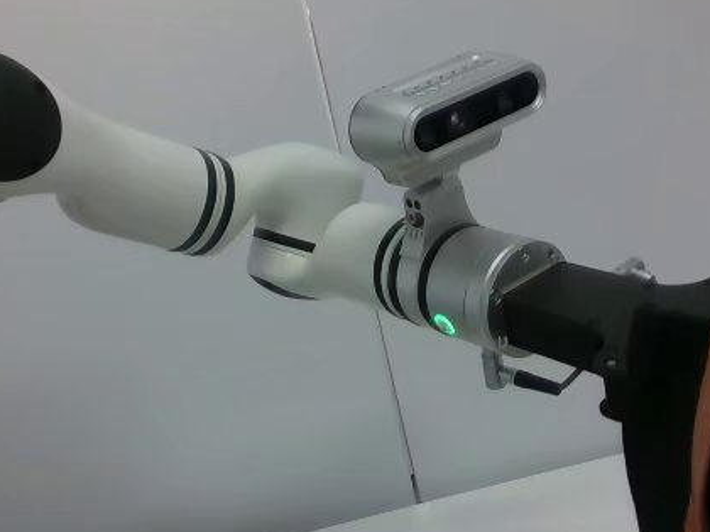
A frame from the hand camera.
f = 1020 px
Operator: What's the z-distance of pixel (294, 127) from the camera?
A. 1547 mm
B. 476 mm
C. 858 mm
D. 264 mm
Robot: C.
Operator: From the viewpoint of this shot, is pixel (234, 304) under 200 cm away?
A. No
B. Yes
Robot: B.
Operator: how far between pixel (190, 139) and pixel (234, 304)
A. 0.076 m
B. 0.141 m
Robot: B.
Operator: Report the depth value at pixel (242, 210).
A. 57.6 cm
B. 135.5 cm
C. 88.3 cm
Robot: A.
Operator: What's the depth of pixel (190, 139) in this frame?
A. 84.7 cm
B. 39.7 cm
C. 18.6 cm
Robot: A.
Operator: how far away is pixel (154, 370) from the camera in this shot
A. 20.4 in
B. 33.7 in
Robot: B.
